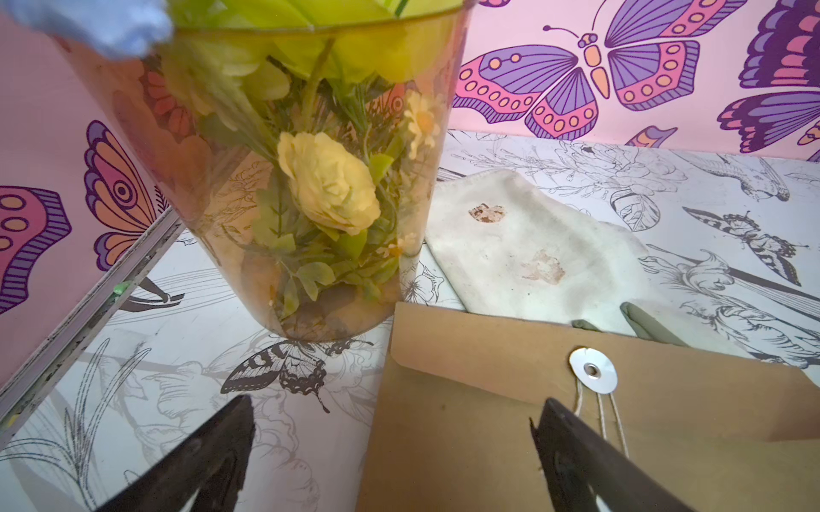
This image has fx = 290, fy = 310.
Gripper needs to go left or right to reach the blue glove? left
